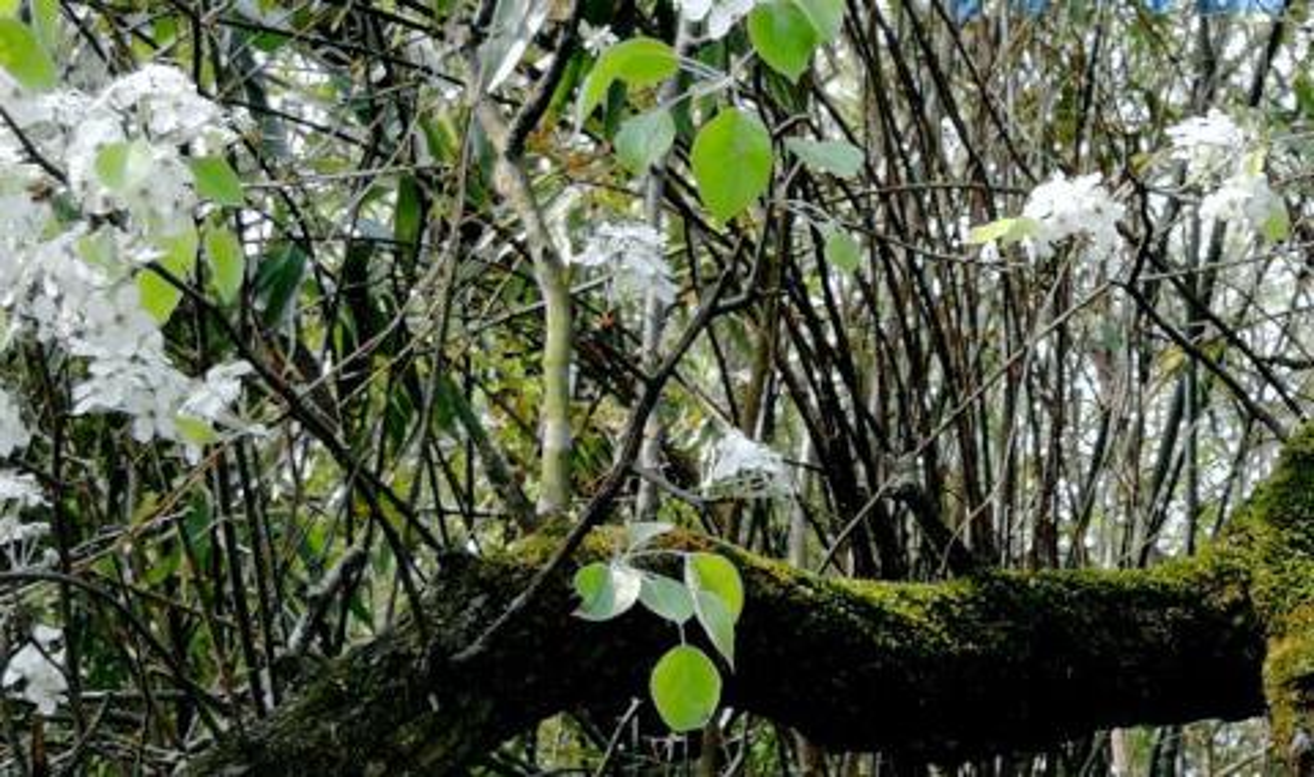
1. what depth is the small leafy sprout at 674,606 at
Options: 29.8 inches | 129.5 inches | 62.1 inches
62.1 inches
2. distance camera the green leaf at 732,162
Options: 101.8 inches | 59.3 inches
59.3 inches
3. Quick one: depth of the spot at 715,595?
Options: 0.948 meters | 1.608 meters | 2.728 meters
1.608 meters
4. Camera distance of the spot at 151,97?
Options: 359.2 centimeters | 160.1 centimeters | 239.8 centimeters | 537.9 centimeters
160.1 centimeters
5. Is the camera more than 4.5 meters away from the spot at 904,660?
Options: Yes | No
No
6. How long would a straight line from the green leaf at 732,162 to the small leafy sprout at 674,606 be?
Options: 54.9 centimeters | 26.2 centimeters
26.2 centimeters
